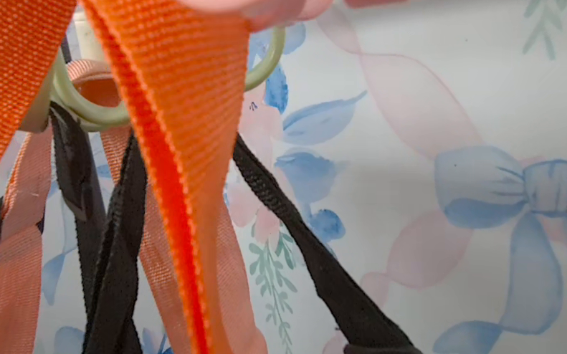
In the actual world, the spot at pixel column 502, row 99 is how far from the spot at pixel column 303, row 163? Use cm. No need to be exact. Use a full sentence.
The Euclidean distance from the spot at pixel column 502, row 99 to the spot at pixel column 303, row 163 measures 19 centimetres.
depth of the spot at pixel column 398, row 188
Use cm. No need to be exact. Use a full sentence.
As far as I can tell, the spot at pixel column 398, row 188 is 37 centimetres from the camera.
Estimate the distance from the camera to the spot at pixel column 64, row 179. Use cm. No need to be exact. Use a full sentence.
From the viewpoint of this photo, the spot at pixel column 64, row 179 is 16 centimetres away.
